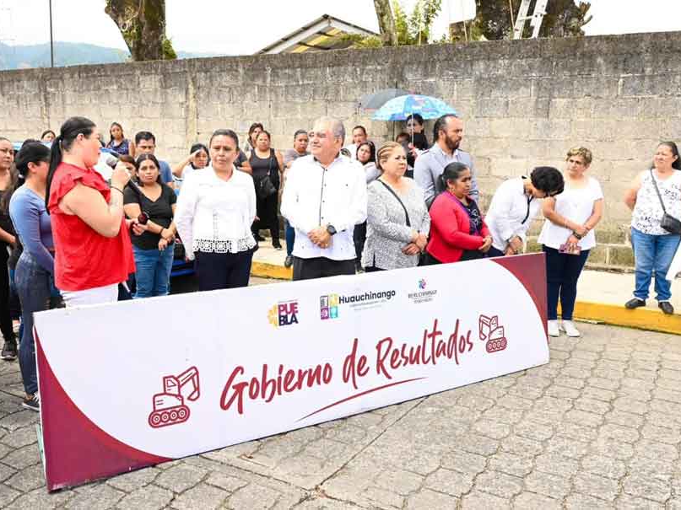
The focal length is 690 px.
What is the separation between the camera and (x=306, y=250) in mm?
5120

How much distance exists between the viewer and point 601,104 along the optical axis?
8.49 metres

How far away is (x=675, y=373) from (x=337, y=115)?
6.19 metres

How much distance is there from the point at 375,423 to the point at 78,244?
6.90ft

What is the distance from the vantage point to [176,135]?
452 inches

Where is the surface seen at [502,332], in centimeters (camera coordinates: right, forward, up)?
(121, 524, -58)

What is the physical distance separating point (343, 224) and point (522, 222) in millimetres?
1795

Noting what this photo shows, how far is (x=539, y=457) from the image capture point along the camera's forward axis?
12.9 ft

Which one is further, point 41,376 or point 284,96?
point 284,96

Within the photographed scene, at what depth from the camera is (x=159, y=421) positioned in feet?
12.0

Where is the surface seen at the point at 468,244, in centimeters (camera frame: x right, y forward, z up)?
(101, 552, 9)

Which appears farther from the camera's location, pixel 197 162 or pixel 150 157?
pixel 197 162

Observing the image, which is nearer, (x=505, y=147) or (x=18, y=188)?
(x=18, y=188)

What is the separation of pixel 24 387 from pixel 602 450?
3.64m

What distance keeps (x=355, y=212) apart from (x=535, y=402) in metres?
1.81

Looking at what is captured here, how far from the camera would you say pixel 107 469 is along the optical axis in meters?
3.50

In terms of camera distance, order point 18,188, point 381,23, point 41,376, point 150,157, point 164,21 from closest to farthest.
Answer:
point 41,376, point 18,188, point 150,157, point 381,23, point 164,21

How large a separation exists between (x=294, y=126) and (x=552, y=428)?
7192 millimetres

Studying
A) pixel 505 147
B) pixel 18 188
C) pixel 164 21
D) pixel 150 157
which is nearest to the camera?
pixel 18 188

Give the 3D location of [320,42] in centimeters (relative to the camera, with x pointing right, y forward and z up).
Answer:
(-58, 1918, 595)

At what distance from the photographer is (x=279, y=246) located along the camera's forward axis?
408 inches

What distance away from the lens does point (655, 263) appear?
23.0 ft

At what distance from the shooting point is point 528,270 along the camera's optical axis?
5444 millimetres
